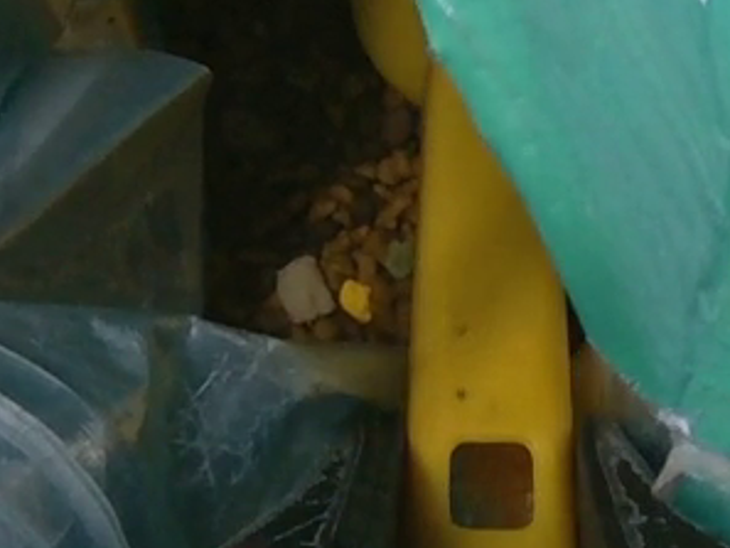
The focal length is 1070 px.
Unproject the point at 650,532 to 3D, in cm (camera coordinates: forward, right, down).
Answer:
(9.8, 2.7, 2.5)

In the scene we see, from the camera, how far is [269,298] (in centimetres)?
17.2

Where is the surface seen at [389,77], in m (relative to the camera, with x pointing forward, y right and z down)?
(0.185, 0.005, -0.034)

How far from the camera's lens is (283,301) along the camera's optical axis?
0.171m

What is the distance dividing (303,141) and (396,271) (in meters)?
0.030

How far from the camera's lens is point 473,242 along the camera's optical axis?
147 millimetres

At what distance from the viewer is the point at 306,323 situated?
0.554 feet

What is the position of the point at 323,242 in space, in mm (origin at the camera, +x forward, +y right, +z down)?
(176, -6, -5)

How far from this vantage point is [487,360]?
0.137 meters

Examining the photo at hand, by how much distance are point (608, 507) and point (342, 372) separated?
0.173ft

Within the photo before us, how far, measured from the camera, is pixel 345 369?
0.151 meters

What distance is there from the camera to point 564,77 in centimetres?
8.6

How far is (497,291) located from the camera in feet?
0.467

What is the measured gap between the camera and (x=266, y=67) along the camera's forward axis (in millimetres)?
191
